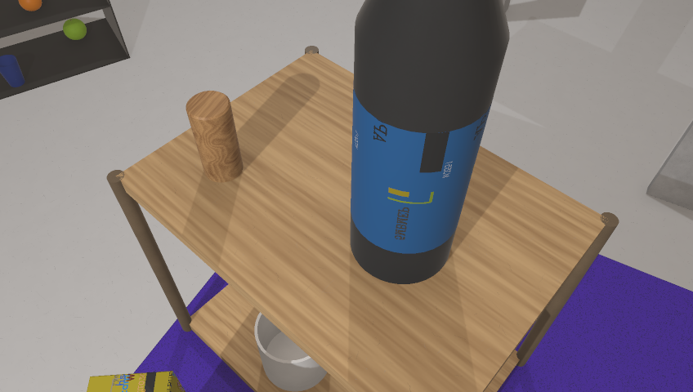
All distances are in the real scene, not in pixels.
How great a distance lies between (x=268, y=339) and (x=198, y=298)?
0.12 m

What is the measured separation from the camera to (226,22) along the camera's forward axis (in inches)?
89.99

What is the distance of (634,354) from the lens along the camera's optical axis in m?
0.65

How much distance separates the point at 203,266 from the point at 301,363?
1050 millimetres

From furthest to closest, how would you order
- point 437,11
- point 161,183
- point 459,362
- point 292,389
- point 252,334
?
point 252,334 > point 292,389 > point 161,183 > point 459,362 > point 437,11

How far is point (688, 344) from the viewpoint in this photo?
0.66 metres

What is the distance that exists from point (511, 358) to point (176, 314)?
15.32 inches

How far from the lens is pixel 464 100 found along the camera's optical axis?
26.2 cm

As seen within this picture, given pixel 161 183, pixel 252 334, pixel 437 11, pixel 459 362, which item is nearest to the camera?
pixel 437 11

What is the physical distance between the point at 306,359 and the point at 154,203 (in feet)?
0.73

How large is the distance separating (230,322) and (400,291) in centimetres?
33.3

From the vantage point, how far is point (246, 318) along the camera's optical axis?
2.166ft

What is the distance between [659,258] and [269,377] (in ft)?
4.50

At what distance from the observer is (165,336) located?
0.66 m

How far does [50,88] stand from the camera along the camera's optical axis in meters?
2.01

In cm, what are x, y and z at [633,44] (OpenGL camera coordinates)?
(115.8, 61.1, -221.1)

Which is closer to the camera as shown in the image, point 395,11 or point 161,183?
point 395,11

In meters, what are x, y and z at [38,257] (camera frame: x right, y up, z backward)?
(-0.870, -0.175, -1.551)

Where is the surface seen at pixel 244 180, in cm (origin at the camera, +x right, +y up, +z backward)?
(-8.4, 1.2, -45.2)

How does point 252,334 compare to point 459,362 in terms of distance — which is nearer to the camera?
point 459,362

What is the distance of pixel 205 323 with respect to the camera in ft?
2.15

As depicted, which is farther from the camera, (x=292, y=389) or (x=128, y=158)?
(x=128, y=158)

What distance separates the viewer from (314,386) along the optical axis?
60.9 centimetres
